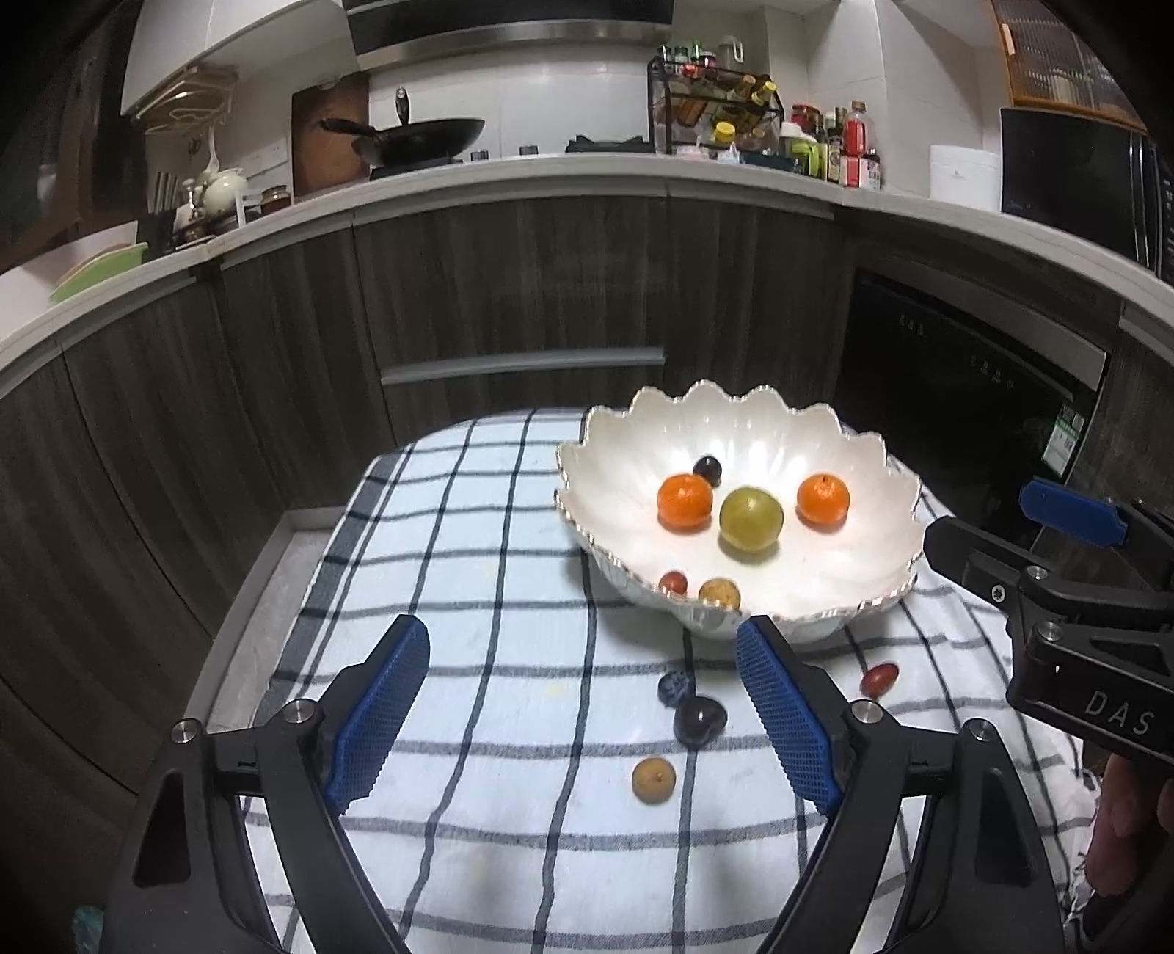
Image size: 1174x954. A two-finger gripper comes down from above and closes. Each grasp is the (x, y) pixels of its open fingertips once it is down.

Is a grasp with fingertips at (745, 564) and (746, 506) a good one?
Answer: Yes

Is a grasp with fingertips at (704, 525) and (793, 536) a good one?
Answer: Yes

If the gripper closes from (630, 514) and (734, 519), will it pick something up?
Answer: No

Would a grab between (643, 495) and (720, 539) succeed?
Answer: No

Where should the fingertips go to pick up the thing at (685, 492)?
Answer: [[646, 537], [724, 500]]

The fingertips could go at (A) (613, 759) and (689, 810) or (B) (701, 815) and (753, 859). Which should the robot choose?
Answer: A

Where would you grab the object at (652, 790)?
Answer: [[611, 771], [693, 796]]

